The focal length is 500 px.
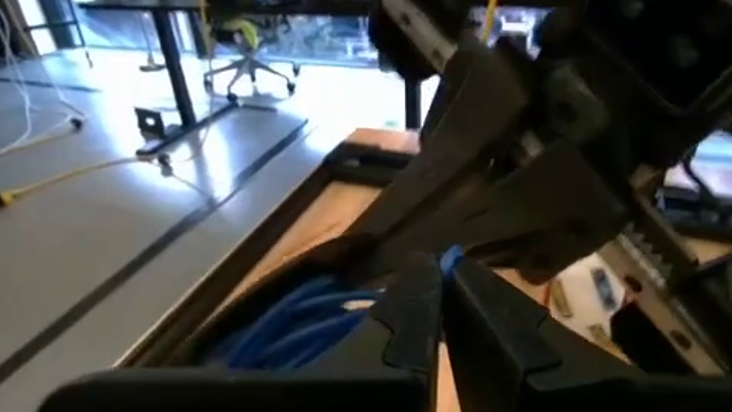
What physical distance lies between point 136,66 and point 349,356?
438.5cm

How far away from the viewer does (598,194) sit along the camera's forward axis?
0.135 metres

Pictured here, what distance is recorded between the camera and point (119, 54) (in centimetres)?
417.1

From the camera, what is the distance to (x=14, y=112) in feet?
11.043

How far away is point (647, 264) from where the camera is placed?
148 millimetres

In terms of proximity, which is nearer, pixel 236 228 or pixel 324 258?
pixel 324 258

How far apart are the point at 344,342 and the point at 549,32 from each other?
131 millimetres

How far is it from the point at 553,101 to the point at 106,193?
102.69 inches

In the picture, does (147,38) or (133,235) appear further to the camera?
(147,38)

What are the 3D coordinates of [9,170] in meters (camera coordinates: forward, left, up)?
(2.672, 1.889, 0.192)

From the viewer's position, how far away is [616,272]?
0.156 m

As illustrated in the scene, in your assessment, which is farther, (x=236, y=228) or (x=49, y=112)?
(x=49, y=112)

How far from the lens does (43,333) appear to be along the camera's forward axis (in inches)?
64.48

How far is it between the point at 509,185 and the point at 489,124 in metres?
0.020

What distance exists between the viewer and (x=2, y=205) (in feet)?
7.759

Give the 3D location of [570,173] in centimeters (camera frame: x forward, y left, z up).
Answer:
(13.8, -5.8, 0.9)

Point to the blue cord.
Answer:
(451, 258)

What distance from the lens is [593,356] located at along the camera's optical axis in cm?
6.1
